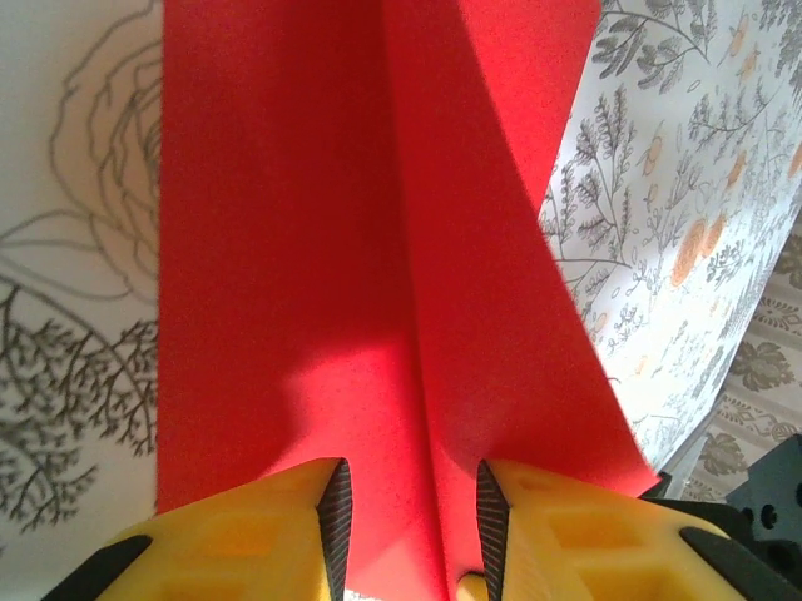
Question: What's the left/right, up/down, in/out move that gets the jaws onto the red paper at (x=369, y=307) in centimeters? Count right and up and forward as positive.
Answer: [-0.9, 2.7, 2.1]

